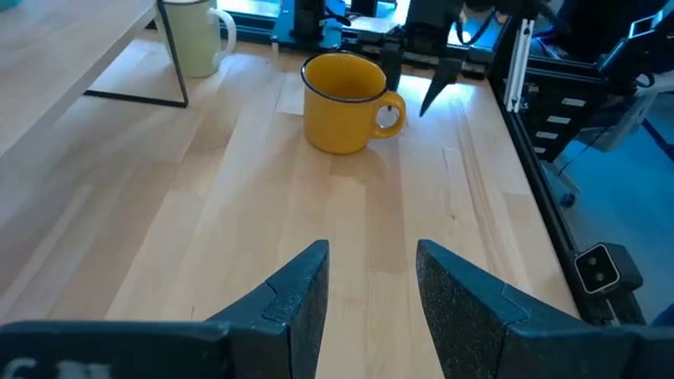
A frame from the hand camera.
forward reach from the jaw tips to the amber-yellow mug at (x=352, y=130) (inches):
13.7
